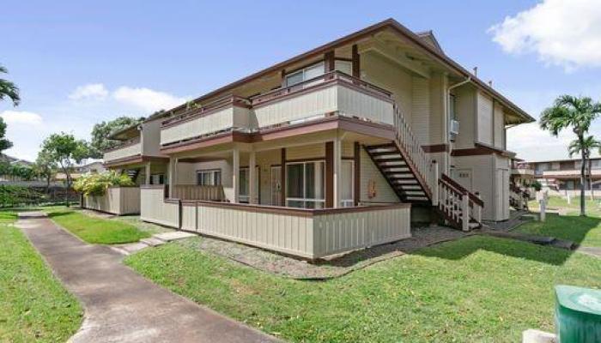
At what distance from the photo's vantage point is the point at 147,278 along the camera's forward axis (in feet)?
26.4

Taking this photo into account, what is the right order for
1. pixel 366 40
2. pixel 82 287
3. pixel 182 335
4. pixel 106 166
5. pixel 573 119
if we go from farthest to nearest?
pixel 106 166, pixel 573 119, pixel 366 40, pixel 82 287, pixel 182 335

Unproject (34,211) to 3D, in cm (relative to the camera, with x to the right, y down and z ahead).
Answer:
(-2068, 311, 2686)

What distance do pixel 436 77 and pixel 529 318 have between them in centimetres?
1264

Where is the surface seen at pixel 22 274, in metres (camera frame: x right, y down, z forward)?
(-6.34, 2.36, 7.88)

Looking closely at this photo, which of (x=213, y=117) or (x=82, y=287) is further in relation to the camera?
(x=213, y=117)

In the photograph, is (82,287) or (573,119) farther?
(573,119)

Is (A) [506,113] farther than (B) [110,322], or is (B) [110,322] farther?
(A) [506,113]

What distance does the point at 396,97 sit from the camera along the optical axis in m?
15.3

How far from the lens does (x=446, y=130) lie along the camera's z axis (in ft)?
51.7

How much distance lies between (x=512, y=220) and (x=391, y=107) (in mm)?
10501

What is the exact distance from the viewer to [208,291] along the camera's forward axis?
687cm

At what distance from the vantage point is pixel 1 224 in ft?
57.4

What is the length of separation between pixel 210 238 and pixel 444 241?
790cm

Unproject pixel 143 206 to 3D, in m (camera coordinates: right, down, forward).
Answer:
(-7.82, 1.73, 17.22)

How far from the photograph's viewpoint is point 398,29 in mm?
11266

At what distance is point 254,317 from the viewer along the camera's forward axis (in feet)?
18.4

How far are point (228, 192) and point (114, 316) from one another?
12125mm

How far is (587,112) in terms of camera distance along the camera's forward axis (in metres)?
21.2

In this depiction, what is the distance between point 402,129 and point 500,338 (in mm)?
8872

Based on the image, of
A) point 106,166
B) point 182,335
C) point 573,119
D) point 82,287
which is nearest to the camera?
point 182,335

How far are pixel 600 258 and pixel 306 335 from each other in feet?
32.1

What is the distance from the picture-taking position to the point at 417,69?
15219 mm
